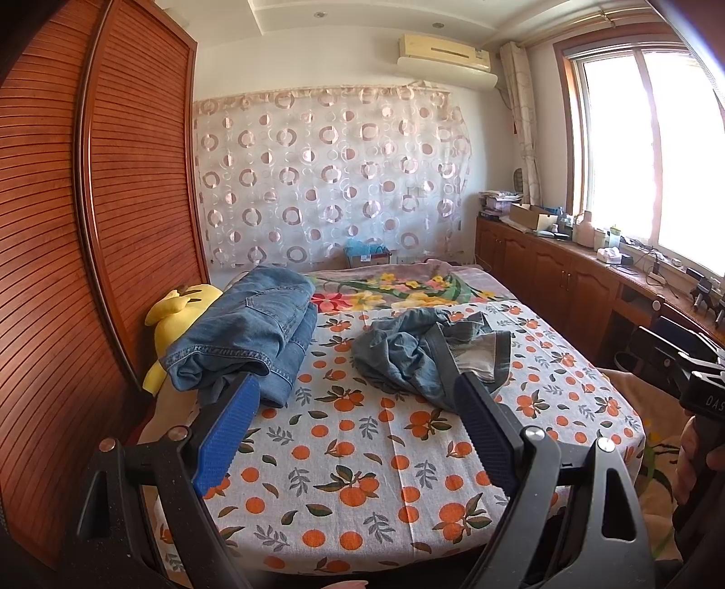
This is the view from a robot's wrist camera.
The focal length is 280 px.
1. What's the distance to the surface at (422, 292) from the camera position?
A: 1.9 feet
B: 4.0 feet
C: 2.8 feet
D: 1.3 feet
B
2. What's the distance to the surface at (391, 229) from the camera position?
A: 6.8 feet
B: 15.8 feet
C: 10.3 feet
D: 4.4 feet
A
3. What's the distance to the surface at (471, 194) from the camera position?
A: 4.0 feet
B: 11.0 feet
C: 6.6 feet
C
